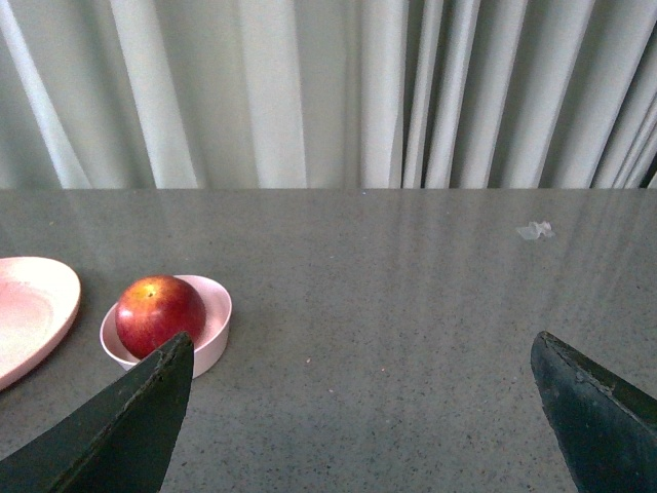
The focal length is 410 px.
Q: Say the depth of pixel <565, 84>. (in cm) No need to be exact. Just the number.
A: 59
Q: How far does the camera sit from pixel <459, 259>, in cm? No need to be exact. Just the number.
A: 53
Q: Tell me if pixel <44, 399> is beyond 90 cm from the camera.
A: No.
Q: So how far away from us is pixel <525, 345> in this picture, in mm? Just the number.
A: 409
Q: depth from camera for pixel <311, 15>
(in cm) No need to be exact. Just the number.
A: 56
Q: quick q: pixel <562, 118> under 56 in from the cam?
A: Yes.
